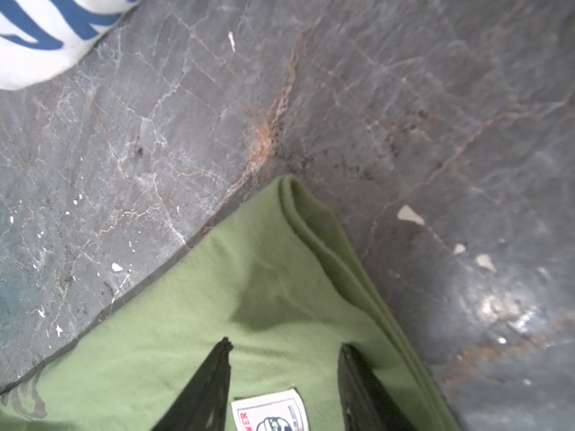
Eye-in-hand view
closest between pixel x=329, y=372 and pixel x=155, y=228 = pixel x=329, y=372
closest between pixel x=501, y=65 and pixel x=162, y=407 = pixel x=501, y=65
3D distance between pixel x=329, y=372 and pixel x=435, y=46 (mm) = 109
